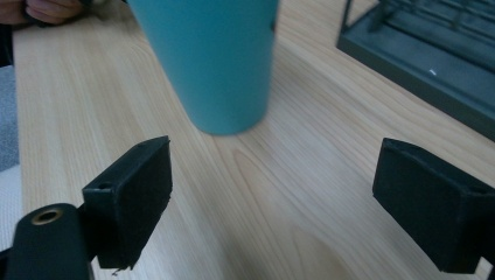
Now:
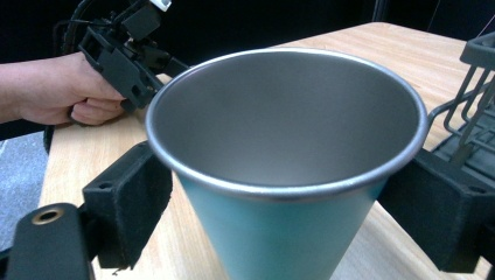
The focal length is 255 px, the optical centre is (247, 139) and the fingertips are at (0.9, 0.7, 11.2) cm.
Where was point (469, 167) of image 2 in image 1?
[388, 25]
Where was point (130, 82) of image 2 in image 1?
out of view
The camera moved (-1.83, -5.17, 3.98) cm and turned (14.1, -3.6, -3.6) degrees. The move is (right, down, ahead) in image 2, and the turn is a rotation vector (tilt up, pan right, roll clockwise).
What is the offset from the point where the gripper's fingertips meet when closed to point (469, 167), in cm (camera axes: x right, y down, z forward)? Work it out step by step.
In image 1: (388, 25)
Lens distortion: small
Without the rotation = (388, 25) rotated by (-14.1, 3.6, 3.6) degrees = (403, 100)
Disparity in y = 100 − 167 = -67 px
Pixels from centre = 100 − 139 = -39 px
Depth = (focal length × move down − pixels from centre × move ahead) ÷ disparity = (255 × (-5.17) − (-39) × 3.98) ÷ (-67) = (-1318.35 − (-155.22)) ÷ (-67) = -1163.13 ÷ (-67) = 17.4 cm
Right of the camera ≈ 15.4 cm
Down from the camera ≈ 1.9 cm
Offset = (right, down, depth) − fingertips = (15.4, 1.9, 17.4) − (0.9, 0.7, 11.2) = (14.5, 1.2, 6.2) cm
Between the fingers? no
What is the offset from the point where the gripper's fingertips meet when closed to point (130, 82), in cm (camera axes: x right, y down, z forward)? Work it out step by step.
In image 1: out of view, so can't triangulate
Depth by eye ≈ 22.5 cm
Right of the camera = (x − centre x) × depth ÷ focal length = (130 − 247) × 22.5 ÷ 255 = -10.3 cm
Down from the camera = (y − centre y) × depth ÷ focal length = (82 − 139) × 22.5 ÷ 255 = -5.0 cm
Offset = (right, down, depth) − fingertips = (-10.3, -5.0, 22.5) − (0.9, 0.7, 11.2) = (-11.2, -5.7, 11.3) cm
Between the fingers? no
